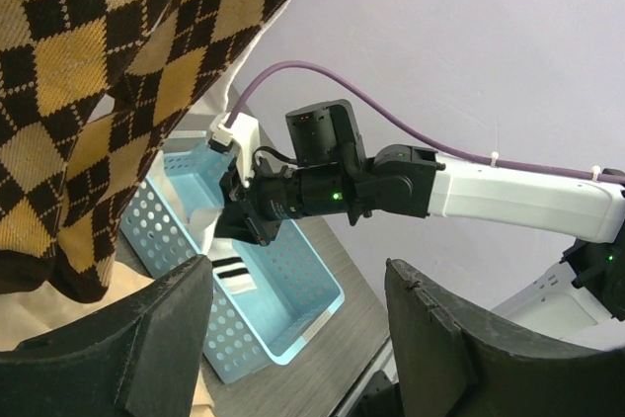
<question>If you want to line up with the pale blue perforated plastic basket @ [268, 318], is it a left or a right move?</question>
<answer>left</answer>
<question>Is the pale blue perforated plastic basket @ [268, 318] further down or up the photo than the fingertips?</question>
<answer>down</answer>
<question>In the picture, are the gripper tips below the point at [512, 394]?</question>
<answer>no</answer>
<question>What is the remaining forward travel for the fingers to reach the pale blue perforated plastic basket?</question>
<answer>around 177 millimetres</answer>
